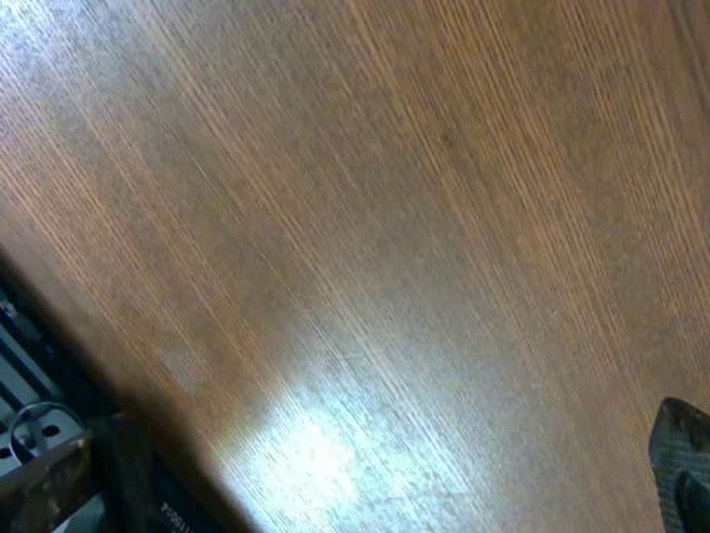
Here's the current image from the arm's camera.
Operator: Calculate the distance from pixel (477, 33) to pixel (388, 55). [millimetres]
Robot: 36 mm
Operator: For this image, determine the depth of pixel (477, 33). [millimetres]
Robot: 188 mm
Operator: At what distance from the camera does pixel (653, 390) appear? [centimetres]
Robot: 23.4 cm
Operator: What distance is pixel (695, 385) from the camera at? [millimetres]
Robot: 230 mm
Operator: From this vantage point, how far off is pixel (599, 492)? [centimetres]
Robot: 26.2 cm
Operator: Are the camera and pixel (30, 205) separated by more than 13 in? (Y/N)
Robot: N
